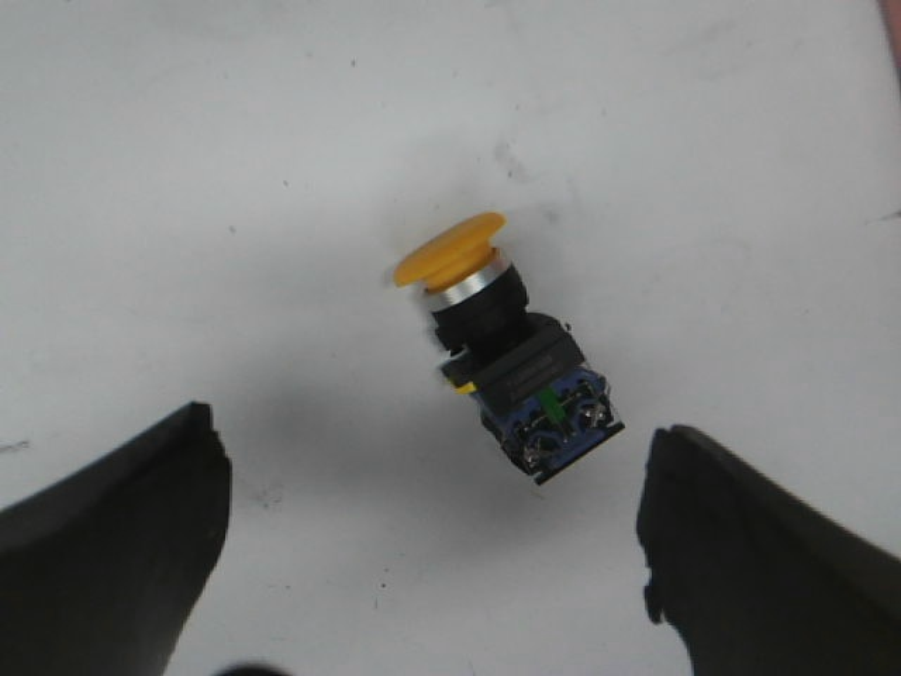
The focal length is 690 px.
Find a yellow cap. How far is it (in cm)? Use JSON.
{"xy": [461, 249], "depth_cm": 19.9}
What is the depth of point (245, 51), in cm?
21.7
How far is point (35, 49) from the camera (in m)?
0.209
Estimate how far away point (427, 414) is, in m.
0.226
